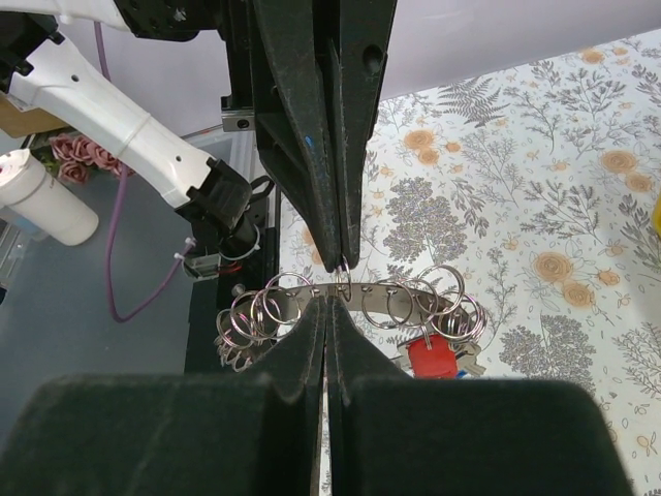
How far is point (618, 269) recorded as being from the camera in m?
0.440

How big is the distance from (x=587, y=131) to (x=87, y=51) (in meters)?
0.774

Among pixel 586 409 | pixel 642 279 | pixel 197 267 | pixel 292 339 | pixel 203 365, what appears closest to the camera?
pixel 586 409

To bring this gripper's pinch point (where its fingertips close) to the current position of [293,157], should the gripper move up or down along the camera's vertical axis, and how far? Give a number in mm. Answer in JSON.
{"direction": "up", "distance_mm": 59}

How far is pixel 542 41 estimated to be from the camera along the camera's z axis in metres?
0.691

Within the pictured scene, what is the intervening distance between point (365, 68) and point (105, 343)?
582 mm

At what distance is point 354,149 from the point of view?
15.5 centimetres

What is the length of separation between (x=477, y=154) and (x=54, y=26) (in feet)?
1.708

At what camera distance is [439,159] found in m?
0.597

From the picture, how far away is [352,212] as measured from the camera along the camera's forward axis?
0.520 feet

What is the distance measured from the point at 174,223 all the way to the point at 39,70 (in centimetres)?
33.0

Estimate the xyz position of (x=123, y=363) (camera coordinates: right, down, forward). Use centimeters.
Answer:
(-28.5, 15.2, 55.3)

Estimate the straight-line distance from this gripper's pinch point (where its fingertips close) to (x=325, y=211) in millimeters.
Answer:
36

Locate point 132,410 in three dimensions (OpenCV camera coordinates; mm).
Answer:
(-16, 13, 32)

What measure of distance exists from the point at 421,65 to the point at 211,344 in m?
0.587

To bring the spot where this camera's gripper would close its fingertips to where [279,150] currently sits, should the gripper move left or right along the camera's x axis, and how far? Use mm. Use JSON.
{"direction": "left", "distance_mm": 24}

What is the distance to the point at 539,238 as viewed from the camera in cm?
48.6

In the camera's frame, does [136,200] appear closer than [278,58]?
No

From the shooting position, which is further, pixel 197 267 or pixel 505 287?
pixel 197 267

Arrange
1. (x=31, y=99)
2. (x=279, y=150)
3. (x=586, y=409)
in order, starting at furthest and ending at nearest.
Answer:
(x=31, y=99)
(x=279, y=150)
(x=586, y=409)

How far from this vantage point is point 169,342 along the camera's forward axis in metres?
0.551

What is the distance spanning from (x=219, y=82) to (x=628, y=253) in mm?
679

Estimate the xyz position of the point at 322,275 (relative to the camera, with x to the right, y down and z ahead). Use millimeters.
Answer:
(-11, 30, 541)

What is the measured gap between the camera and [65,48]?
0.391 metres

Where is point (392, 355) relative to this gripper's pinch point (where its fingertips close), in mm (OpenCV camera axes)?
(71, 97, 308)

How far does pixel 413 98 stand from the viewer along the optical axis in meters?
0.690

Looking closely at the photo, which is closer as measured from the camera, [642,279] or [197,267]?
[642,279]
